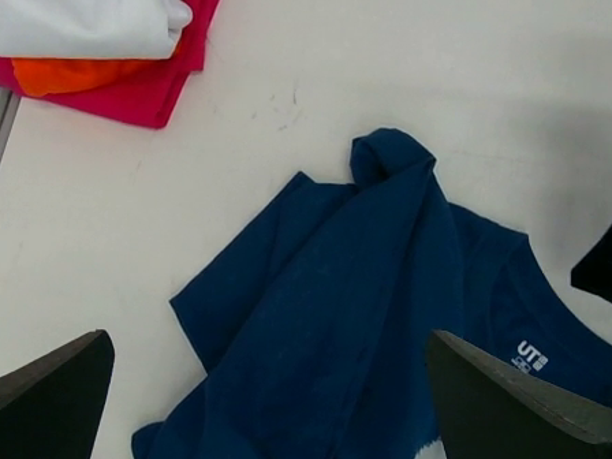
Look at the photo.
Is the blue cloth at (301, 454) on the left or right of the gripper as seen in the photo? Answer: Right!
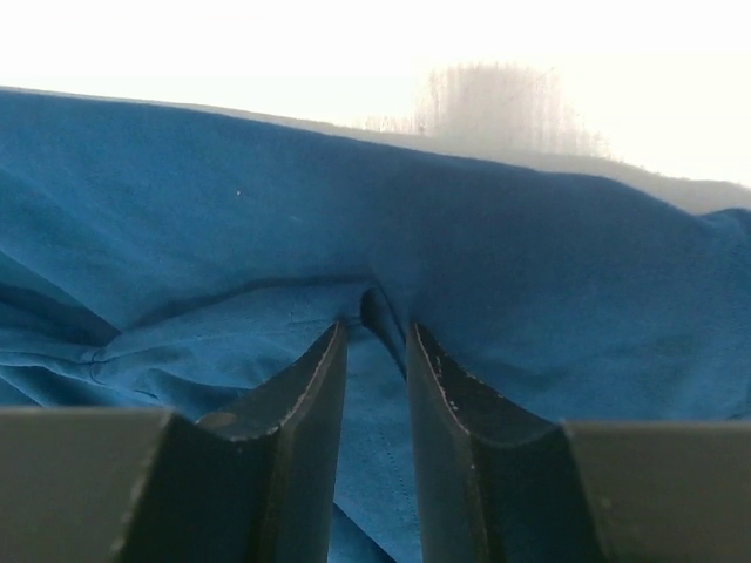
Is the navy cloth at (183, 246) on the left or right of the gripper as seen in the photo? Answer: Left!
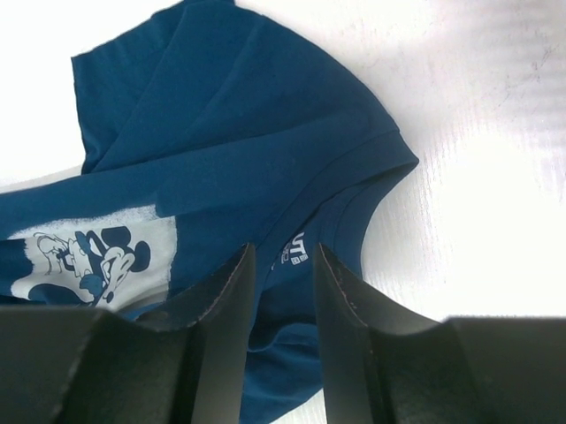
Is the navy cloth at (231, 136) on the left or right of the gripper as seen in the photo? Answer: Left!
